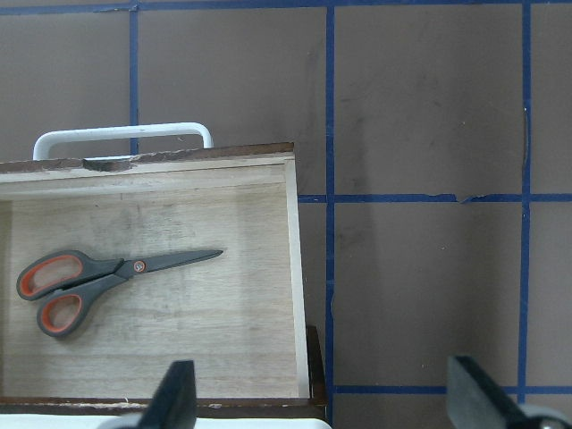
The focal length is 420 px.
vertical error from the gripper axis to the white bar handle, wrist view: up 103 mm
jaw tips to the white bar handle forward along the approach axis: 229 mm
jaw tip to the scissors distance: 314 mm
gripper lateral delta to the white bar handle: left 233 mm
